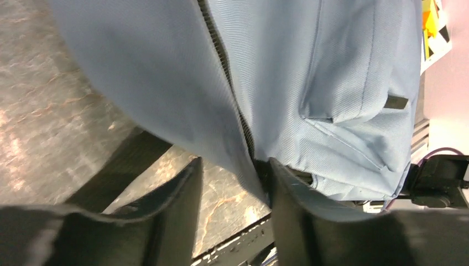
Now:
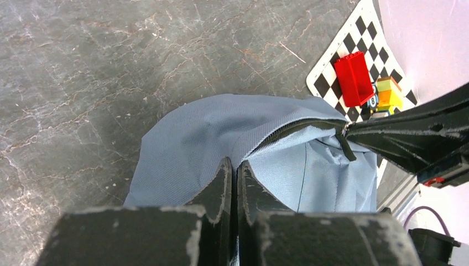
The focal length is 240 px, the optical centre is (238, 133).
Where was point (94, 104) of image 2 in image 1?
out of view
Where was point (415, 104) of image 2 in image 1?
[447, 42]
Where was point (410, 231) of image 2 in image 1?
[426, 161]
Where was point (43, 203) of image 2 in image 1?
out of view
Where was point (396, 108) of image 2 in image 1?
[428, 38]
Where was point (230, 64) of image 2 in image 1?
out of view
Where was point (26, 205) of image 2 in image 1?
out of view
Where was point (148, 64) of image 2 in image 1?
out of view
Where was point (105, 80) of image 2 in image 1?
out of view
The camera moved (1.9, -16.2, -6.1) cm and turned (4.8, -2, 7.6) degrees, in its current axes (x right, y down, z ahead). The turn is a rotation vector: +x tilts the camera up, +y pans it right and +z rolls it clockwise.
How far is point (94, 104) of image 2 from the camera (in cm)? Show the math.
Same point in image 1: out of view, so can't triangulate
Estimated depth ≈ 24.7 cm
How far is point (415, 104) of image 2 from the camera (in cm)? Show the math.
Same point in image 1: (447, 42)
Lens distortion: small
With the camera's turn undone = (447, 42) rotated by (-4.8, 2, -7.6) degrees = (442, 35)
Shift in y = 35 - 104 = -69 px
Pixels from centre = 35 - 133 = -98 px
Depth = (focal length * move down - pixels from centre * move ahead) / shift = (240 * (-16.2) - (-98) * (-6.1)) / (-69) = (-3888 - 597.8) / (-69) = -4485.8 / (-69) = 65.0 cm
